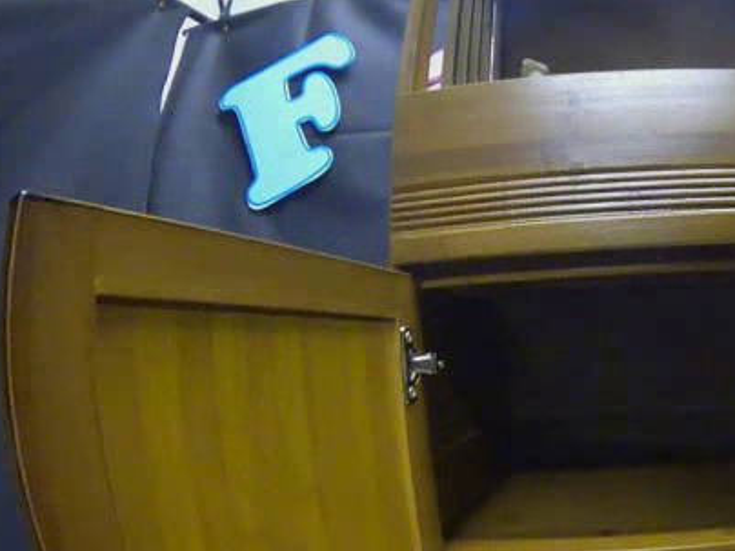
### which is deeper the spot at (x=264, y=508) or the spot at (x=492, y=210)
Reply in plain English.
Of the spot at (x=264, y=508) and the spot at (x=492, y=210), the more distant from the viewpoint is the spot at (x=492, y=210).

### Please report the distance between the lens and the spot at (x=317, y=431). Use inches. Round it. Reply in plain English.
The camera sees the spot at (x=317, y=431) at a depth of 11 inches.

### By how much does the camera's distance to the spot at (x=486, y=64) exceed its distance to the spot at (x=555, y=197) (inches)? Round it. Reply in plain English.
Behind the spot at (x=555, y=197), at a greater camera distance, sits the spot at (x=486, y=64), by 15 inches.

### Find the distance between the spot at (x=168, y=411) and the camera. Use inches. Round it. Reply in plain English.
The spot at (x=168, y=411) lies at roughly 8 inches from the camera.

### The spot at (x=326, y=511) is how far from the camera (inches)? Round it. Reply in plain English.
From the lens, the spot at (x=326, y=511) is about 11 inches away.

